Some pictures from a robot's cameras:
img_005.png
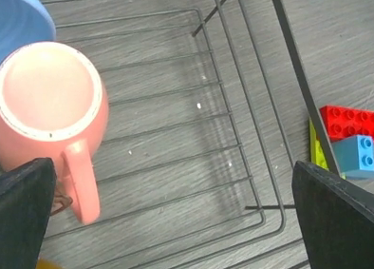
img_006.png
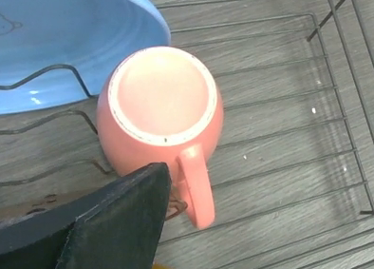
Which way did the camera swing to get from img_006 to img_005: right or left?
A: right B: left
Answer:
A
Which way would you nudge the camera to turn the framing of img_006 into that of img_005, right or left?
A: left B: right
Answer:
B
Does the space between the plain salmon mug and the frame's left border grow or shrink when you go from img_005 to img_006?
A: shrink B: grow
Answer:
B
